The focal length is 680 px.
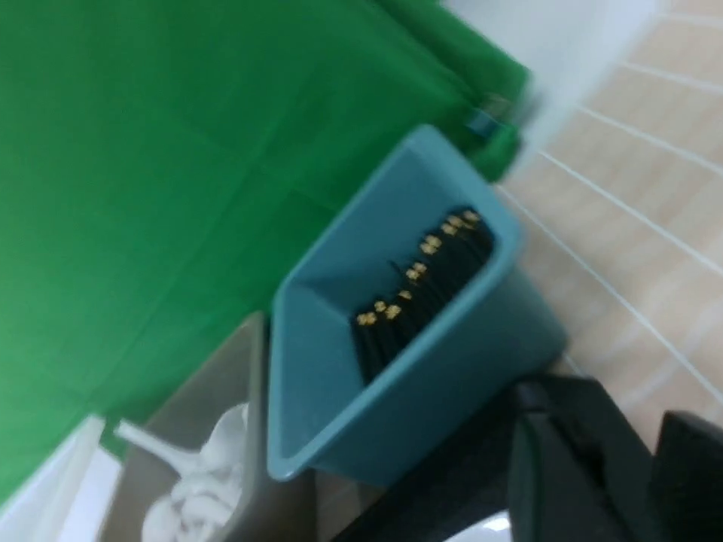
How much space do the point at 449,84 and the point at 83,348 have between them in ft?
1.486

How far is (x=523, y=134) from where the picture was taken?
69.8 centimetres

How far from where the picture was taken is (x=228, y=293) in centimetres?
69.4

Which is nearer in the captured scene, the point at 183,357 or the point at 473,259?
the point at 473,259

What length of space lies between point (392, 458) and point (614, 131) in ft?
1.051

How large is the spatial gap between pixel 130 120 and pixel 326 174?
18.3cm

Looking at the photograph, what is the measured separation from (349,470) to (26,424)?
0.451 metres

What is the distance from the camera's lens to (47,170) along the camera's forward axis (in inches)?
24.50

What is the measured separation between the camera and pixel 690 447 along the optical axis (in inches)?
3.70

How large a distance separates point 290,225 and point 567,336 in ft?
1.052

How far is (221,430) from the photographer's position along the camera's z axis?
617mm

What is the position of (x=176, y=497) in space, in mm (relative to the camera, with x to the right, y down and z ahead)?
(-166, 204, 610)

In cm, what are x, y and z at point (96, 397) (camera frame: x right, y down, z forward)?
(-28.2, 13.6, 72.5)

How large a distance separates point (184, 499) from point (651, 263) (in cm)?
43.1

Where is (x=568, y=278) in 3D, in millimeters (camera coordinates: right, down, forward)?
(147, 5, 488)

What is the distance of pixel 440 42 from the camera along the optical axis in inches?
26.30

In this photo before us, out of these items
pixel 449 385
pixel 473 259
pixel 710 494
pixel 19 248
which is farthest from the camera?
pixel 19 248

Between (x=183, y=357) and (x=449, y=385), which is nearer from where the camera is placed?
(x=449, y=385)

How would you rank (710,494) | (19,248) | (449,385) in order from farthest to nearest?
(19,248) → (449,385) → (710,494)

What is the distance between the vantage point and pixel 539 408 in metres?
0.419

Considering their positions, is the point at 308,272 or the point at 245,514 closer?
the point at 245,514

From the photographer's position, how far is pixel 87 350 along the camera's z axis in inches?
27.60

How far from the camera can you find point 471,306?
38.3 cm
